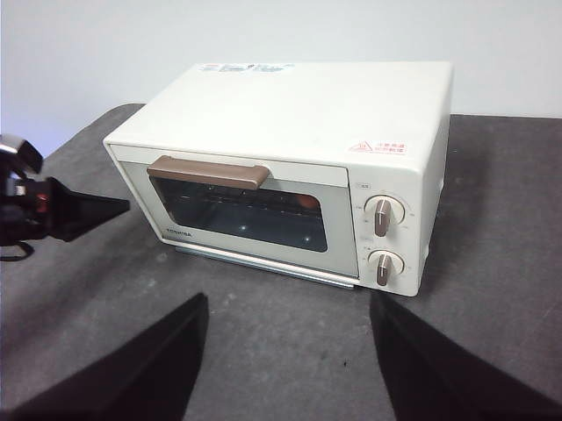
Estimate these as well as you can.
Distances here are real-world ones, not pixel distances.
The estimated distance from point (x=229, y=291) to point (x=79, y=281) is 237 millimeters.
The estimated distance from point (x=45, y=124) to point (x=75, y=339) is 909 millimeters.
The estimated distance from point (x=380, y=398) to point (x=235, y=138) is 298 millimeters.
From the look of it, point (x=79, y=281) is 584 millimeters from the camera.
Point (x=75, y=339) is at a depth of 507 millimeters.
Along the camera's viewing axis, point (x=235, y=138) is 408 millimeters out.
